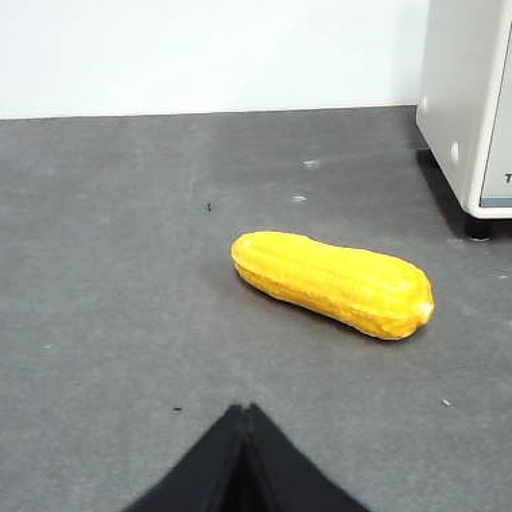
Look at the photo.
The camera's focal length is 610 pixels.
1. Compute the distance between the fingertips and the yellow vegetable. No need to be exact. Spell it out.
twenty-two centimetres
